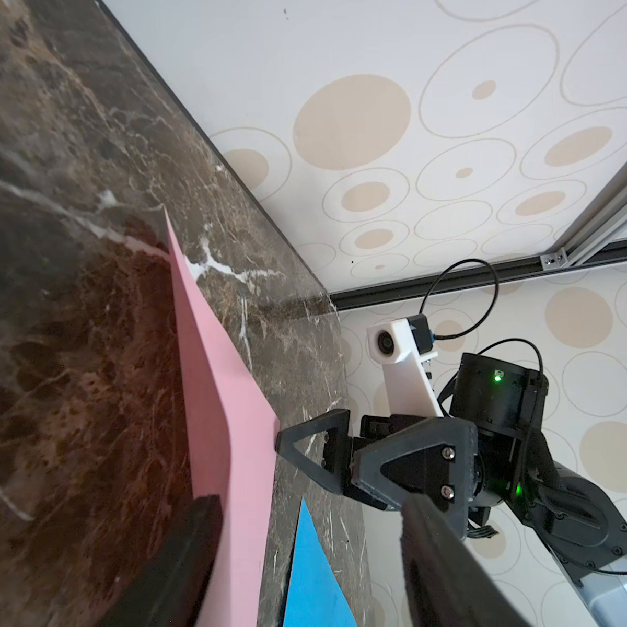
* **tool-frame move to the blue paper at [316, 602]:** Right 0.5cm; down 26.4cm; forward 10.6cm.
